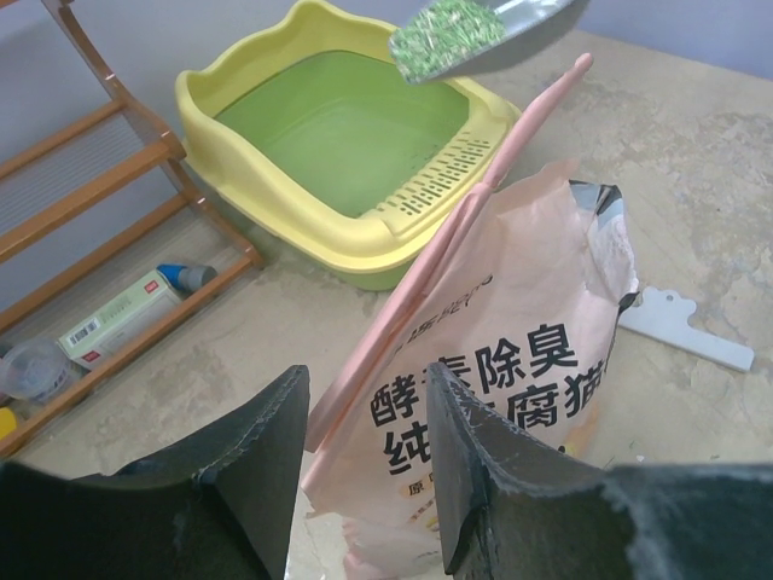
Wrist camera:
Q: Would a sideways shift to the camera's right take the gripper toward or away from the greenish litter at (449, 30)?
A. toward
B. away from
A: A.
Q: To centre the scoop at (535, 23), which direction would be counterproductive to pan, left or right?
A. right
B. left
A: B.
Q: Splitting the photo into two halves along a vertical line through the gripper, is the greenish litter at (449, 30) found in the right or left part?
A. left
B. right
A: B.
